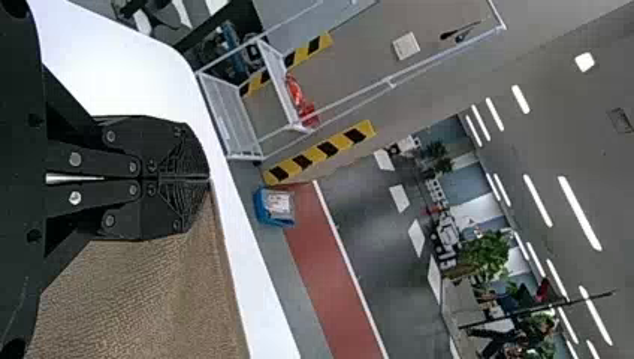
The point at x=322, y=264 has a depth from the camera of 99 inches.
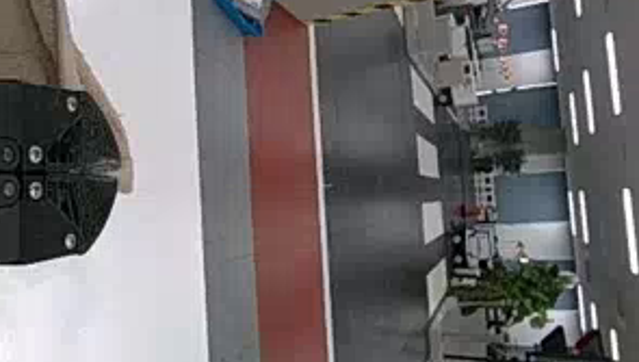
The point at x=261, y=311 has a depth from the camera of 86 inches.
